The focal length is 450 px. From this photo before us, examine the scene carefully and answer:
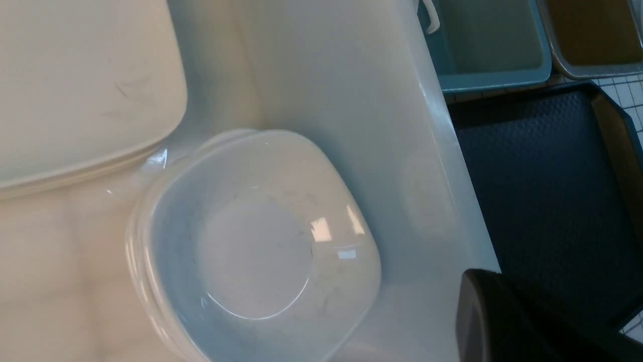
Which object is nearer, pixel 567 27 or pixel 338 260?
pixel 338 260

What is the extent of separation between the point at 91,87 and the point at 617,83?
30.14 inches

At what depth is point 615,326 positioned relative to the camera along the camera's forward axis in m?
0.560

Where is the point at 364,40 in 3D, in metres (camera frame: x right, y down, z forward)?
(0.024, -0.084, 0.260)

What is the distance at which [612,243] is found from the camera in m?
0.598

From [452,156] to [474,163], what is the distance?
0.247 metres

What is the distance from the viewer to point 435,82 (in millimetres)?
252

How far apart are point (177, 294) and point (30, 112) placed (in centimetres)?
12.5

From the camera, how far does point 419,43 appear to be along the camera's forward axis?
250 mm

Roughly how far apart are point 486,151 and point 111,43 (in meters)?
0.382

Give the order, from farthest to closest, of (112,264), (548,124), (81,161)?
(548,124) → (112,264) → (81,161)

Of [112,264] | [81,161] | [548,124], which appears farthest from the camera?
[548,124]

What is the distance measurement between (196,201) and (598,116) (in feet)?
2.047

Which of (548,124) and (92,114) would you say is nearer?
(92,114)

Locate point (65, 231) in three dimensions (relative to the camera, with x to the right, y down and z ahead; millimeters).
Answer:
(-151, 26, 266)

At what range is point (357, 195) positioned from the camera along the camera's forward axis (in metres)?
0.300

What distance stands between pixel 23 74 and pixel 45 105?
2.0 cm

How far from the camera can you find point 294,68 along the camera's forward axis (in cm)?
31.5

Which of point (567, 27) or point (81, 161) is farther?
point (567, 27)

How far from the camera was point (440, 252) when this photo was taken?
0.857ft

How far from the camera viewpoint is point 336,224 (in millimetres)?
282

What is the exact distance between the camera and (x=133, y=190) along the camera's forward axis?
0.291 meters

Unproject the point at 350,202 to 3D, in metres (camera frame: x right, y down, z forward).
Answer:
(0.017, 0.010, 0.280)
